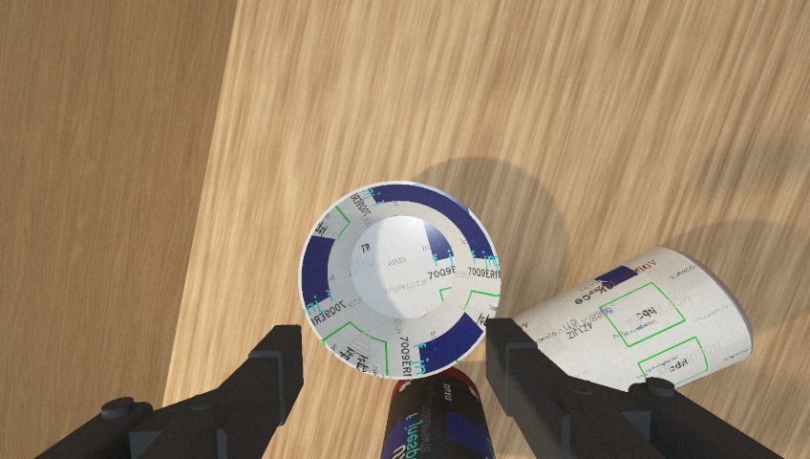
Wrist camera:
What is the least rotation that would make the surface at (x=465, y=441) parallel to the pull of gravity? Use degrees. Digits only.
0
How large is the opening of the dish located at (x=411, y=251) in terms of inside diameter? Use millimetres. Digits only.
122
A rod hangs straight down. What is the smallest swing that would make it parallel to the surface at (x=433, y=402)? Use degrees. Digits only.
0
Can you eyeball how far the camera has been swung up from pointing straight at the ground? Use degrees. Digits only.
8
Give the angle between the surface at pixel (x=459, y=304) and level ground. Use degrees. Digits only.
62
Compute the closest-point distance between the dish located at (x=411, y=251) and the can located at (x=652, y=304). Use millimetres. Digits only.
15
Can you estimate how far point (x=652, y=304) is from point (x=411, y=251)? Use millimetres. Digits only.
148
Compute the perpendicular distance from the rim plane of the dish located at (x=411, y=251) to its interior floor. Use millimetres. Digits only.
42
